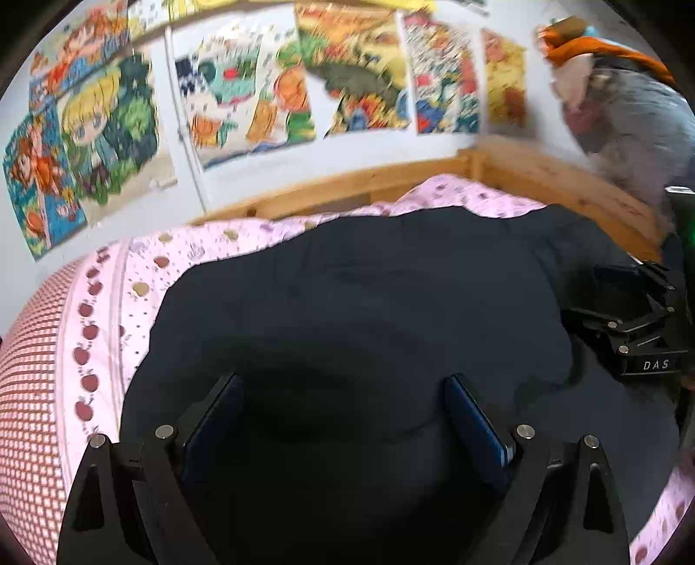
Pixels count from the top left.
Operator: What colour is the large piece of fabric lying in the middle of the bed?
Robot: The large piece of fabric is black.
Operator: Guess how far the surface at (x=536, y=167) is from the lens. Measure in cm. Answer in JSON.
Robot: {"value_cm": 47.3}
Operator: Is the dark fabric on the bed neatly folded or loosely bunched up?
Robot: The dark fabric is loosely bunched up.
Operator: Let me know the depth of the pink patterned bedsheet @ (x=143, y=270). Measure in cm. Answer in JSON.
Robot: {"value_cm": 23.2}
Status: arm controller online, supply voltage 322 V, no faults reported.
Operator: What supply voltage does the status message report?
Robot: 322 V
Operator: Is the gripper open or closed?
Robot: It is open.
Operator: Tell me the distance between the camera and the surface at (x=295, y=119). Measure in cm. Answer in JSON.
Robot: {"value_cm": 47.2}
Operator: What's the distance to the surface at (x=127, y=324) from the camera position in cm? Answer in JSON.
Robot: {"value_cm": 19.1}
